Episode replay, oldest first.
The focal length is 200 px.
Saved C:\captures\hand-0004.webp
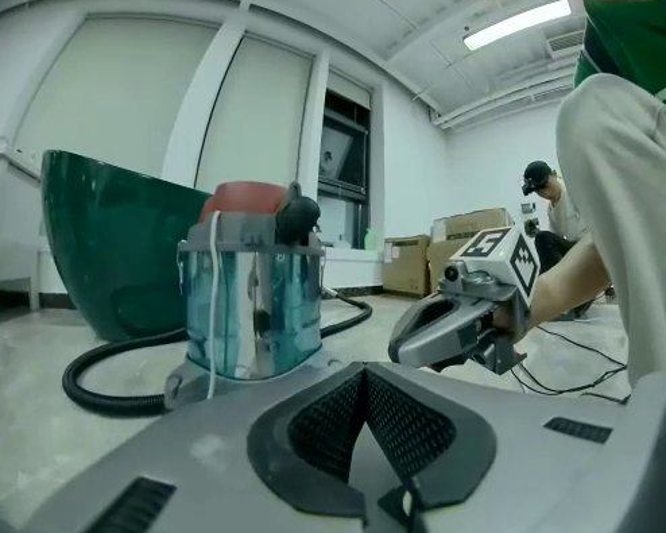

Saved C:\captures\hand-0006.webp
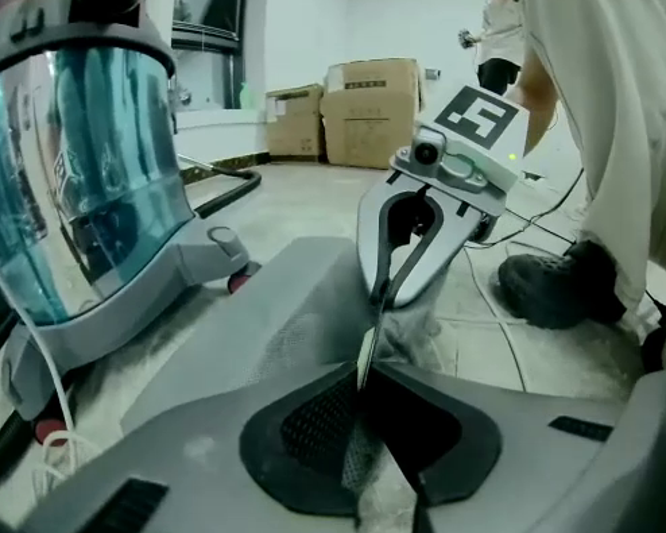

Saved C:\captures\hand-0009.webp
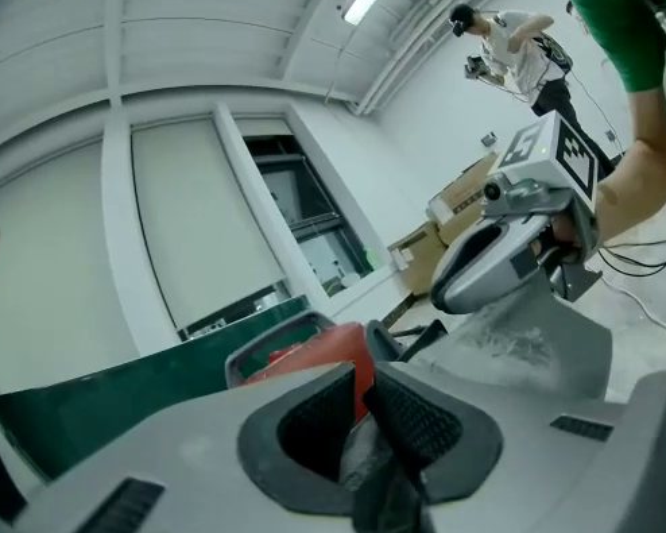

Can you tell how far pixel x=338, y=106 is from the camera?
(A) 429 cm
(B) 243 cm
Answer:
B
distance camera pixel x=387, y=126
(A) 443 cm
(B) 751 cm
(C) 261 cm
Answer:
C
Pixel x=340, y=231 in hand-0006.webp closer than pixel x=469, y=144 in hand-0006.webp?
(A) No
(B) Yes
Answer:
A
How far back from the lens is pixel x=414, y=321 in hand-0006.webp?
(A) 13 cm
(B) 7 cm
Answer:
A
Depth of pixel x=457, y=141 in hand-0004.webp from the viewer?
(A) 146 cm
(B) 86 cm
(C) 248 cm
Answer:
C
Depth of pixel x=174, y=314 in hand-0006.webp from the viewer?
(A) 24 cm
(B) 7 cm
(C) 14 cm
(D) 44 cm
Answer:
A
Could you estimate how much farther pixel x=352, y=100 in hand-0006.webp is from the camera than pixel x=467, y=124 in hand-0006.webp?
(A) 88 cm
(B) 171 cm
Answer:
A
